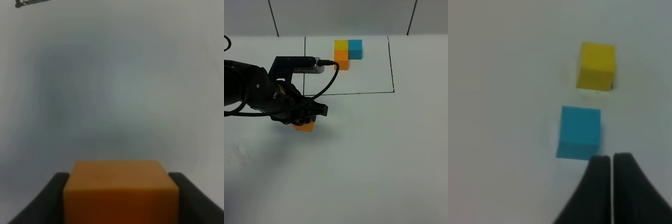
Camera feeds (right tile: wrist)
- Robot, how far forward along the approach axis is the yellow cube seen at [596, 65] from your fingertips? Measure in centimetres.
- ~28.3 centimetres
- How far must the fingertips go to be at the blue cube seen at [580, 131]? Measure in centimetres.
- ~23.8 centimetres
